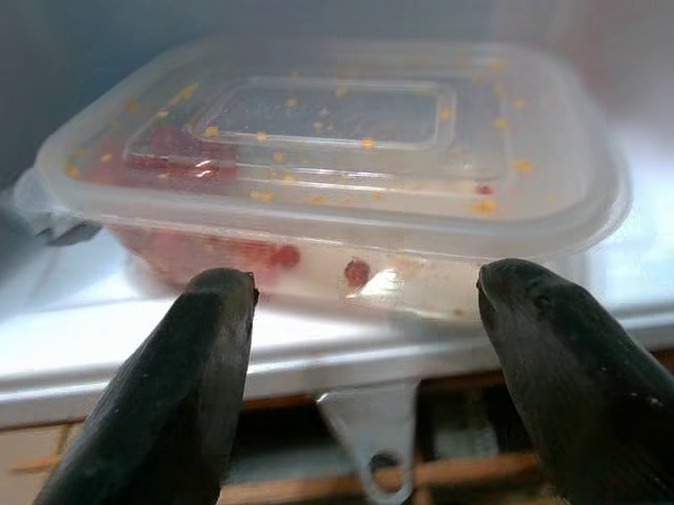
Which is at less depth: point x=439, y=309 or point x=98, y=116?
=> Point x=439, y=309 is closer to the camera.
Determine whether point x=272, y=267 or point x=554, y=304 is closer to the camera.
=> The closer one is point x=554, y=304.
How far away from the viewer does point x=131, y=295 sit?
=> About 162mm.
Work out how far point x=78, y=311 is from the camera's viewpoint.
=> 158mm.
